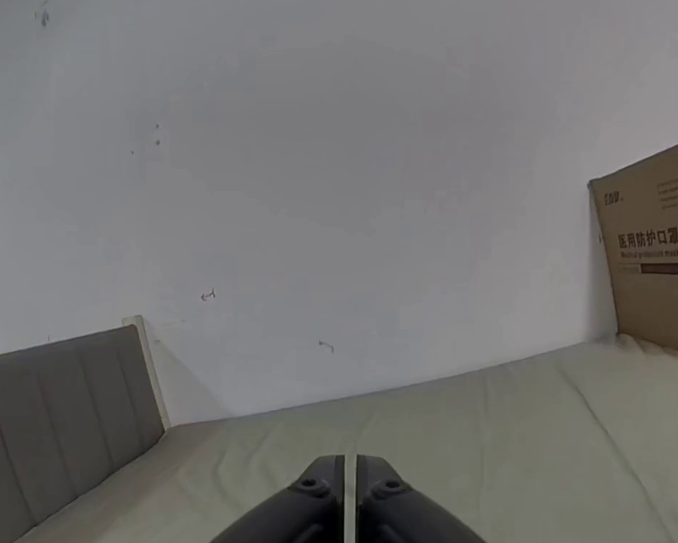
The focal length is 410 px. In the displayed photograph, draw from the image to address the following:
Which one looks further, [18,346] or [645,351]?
[18,346]

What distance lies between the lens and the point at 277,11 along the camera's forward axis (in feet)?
4.037

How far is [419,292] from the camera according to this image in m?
1.186

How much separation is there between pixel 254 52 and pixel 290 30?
141 millimetres

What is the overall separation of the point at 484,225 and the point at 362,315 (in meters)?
0.454

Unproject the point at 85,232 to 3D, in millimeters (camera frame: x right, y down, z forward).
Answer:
(-911, -144, 1293)

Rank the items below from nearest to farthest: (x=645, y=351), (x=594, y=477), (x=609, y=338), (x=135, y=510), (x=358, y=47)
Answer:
(x=594, y=477)
(x=135, y=510)
(x=645, y=351)
(x=609, y=338)
(x=358, y=47)

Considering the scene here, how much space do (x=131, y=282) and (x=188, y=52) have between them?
0.827m

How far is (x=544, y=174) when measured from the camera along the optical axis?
1150 millimetres

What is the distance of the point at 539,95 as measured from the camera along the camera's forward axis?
1149 millimetres

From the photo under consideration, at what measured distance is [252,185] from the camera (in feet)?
4.047

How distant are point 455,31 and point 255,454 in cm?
137.6

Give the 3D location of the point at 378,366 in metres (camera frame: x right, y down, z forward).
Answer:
(0.116, 0.283, 1.196)

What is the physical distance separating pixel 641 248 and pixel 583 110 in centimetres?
51.9

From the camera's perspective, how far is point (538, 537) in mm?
370

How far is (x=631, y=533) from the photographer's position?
0.309 meters

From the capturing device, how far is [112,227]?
1281 millimetres

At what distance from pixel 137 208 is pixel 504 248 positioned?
1.191m

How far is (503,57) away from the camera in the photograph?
3.803 ft

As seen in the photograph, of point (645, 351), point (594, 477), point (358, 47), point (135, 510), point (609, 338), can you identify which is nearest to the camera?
point (594, 477)

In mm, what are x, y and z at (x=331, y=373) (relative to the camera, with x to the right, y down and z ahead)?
(-24, 307, 1209)

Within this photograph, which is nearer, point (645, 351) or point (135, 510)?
point (135, 510)
